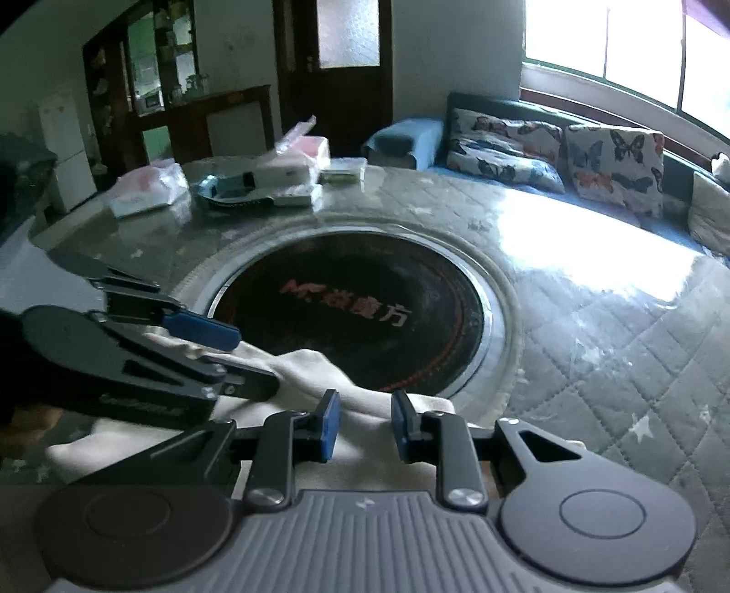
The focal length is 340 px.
### More than 100 cm between the camera and the point at column 489, row 153? Return JSON.
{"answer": true}

### Find the distance between the point at column 596, row 418 and the camera. [cm] Return JSON.
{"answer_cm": 18}

### Could you estimate how far the point at column 307, row 371 is from the camera in cm? Return JSON.
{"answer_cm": 20}

